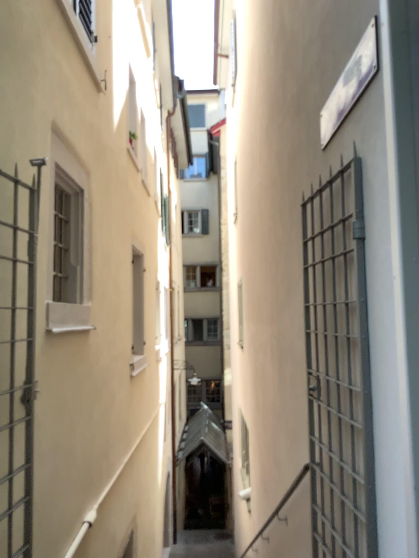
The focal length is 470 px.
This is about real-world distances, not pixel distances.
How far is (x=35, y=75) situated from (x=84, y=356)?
6.80 ft

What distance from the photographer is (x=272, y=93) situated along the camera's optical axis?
4288 mm

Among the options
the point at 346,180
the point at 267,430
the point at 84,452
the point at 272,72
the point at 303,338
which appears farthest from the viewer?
the point at 267,430

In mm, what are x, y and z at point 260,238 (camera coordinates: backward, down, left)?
(-4937, -426, -538)

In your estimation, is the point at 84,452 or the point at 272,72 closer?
the point at 84,452

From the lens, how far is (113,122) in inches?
192

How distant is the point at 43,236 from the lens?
8.85 feet

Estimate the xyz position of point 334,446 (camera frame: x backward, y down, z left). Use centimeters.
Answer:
(-230, 81, -61)

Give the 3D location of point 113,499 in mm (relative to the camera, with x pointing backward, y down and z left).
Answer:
(-4638, 2169, 944)

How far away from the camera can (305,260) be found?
2.92 meters

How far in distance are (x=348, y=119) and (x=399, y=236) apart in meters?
0.79

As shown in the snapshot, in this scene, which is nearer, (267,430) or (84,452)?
(84,452)

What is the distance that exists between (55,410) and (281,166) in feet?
8.38

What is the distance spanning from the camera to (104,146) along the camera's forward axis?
4.54 metres

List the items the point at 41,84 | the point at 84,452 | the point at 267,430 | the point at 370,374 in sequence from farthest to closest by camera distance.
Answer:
the point at 267,430
the point at 84,452
the point at 41,84
the point at 370,374

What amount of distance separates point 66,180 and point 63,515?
231 cm

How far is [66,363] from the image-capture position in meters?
3.32

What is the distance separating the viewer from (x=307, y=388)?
295 cm

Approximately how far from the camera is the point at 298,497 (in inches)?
146

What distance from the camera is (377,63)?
171 cm

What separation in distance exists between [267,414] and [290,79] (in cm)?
304

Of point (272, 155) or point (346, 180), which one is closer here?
point (346, 180)

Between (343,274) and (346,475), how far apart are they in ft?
3.01
